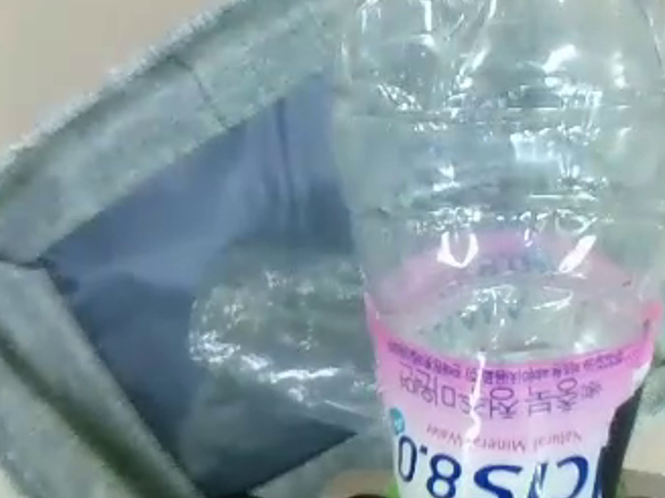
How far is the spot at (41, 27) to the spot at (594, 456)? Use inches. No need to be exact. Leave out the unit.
13
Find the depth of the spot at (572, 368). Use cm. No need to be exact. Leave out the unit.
9
